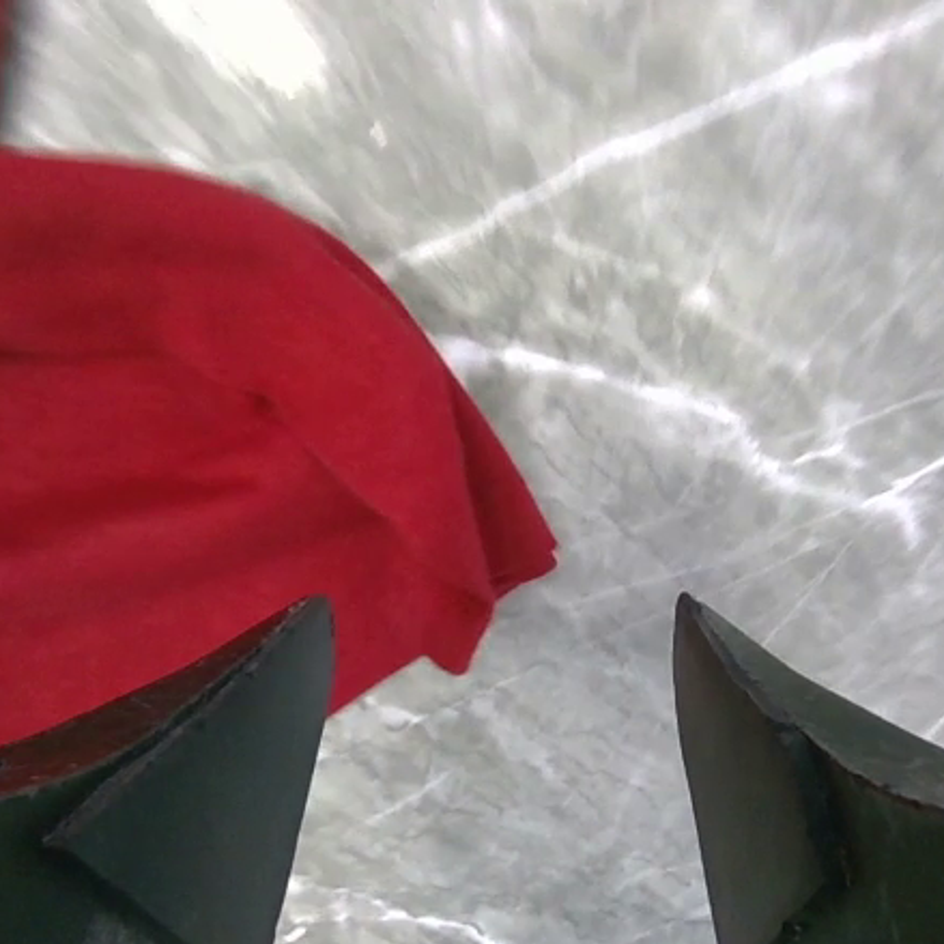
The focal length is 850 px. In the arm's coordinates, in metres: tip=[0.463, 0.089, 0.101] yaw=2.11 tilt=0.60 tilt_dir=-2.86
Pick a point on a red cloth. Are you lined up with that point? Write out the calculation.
Red cloth: pixel (136, 418)
Going straight down, the gripper lands at: (468, 524)
Offset right in the image ~ -0.078 m
Offset up in the image ~ 0.023 m
Image right, in the arm's axes = (cos(yaw), sin(yaw)) = (cos(2.11), sin(2.11)) = (-0.513, 0.858)
Image up, in the arm's axes = (-sin(yaw), cos(yaw)) = (-0.858, -0.513)
Move = offset right * image right + offset up * image up = -0.078 * (-0.513, 0.858) + 0.023 * (-0.858, -0.513) = (0.020, -0.079) m
Goal = tip + move = (0.463, 0.089) + (0.020, -0.079) = (0.483, 0.010) m
Distance to move = sqrt(0.020**2 + (-0.079)**2) = 0.081 m
Lined up (within 0.02 m)? 0.081 >= 0.02, so no
